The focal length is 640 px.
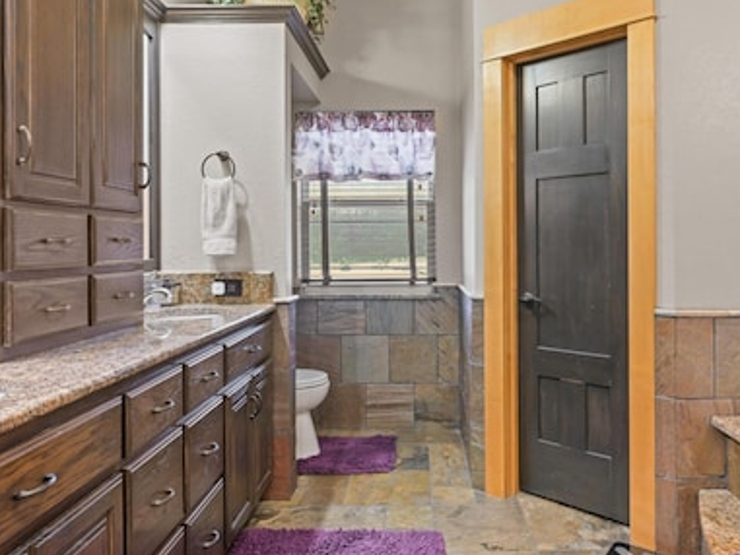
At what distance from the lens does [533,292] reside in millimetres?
2921

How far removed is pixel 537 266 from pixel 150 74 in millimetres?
2015

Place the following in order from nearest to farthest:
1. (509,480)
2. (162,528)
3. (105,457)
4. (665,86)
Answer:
(105,457)
(162,528)
(665,86)
(509,480)

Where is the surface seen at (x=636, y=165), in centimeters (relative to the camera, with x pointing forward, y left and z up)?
(240, -103, 43)

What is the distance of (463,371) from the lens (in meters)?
3.77

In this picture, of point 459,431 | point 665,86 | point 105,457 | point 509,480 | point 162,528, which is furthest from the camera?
point 459,431

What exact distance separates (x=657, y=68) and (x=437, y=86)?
179 cm

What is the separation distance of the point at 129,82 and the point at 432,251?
2.29 m

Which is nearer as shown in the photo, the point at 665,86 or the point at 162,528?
the point at 162,528

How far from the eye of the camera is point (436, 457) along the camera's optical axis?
3.53 m

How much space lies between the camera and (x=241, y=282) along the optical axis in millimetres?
3042

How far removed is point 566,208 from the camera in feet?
9.00

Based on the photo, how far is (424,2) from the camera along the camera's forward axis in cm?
393

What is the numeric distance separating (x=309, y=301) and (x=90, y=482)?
2595 millimetres

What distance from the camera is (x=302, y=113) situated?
158 inches

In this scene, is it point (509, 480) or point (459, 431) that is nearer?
point (509, 480)

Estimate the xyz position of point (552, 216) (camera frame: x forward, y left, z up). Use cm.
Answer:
(280, -82, 28)

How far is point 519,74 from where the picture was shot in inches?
113

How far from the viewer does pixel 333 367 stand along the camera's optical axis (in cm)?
402

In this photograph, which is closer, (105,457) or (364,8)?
(105,457)

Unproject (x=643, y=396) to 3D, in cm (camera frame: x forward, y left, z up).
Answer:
(244, -106, -46)

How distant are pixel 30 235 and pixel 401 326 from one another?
8.35 feet

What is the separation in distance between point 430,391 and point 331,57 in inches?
85.8
